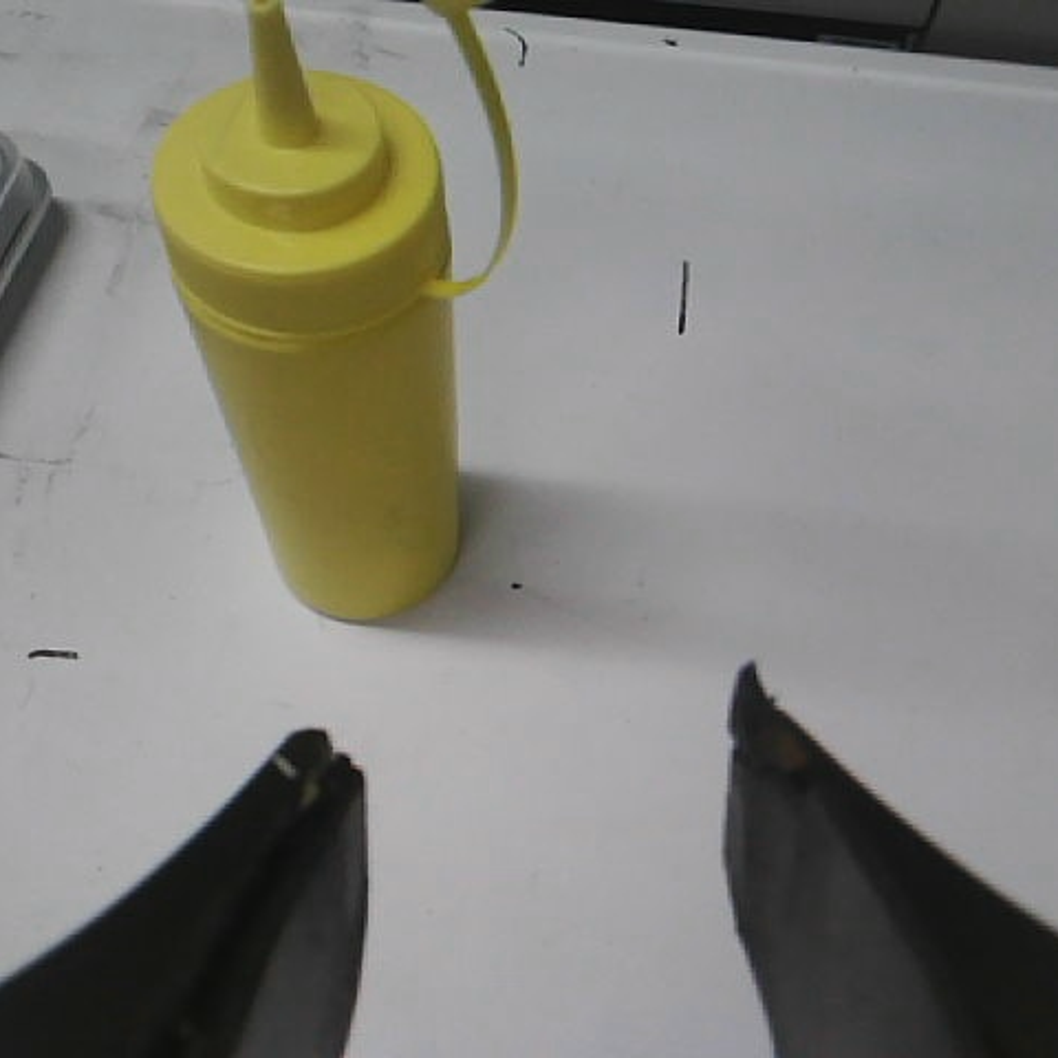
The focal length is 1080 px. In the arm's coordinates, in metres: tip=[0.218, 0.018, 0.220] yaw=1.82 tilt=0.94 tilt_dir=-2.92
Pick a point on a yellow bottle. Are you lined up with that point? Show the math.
Yellow bottle: pixel (296, 181)
Spot straight below the gripper: (525, 1055)
Gap right in the picture: about -0.045 m
Gap up in the picture: about 0.135 m
Picture right, in the arm's axes = (cos(yaw), sin(yaw)) = (cos(1.82), sin(1.82)) = (-0.247, 0.969)
Picture up, in the arm's axes = (-sin(yaw), cos(yaw)) = (-0.969, -0.247)
Move = gap right * picture right + gap up * picture up = -0.045 * (-0.247, 0.969) + 0.135 * (-0.969, -0.247) = (-0.120, -0.077) m
Target = tip + move = (0.218, 0.018) + (-0.120, -0.077) = (0.098, -0.059) m
Distance to move = sqrt((-0.120)^2 + (-0.077)^2) = 0.143 m
Lined up (within 0.02 m)? 0.143 >= 0.02, so no
